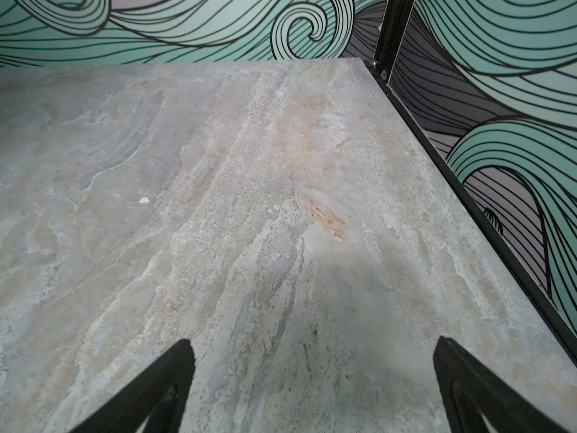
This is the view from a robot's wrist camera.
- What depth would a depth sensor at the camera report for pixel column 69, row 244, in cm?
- approximately 21.7cm
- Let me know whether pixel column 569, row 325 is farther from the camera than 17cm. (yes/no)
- yes
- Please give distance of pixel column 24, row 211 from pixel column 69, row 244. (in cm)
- approximately 5.9cm
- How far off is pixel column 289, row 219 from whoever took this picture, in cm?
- approximately 23.1cm
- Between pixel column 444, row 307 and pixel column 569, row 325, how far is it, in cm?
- approximately 16.3cm
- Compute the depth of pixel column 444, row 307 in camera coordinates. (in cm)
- approximately 18.4cm
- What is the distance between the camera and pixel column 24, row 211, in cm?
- approximately 23.5cm
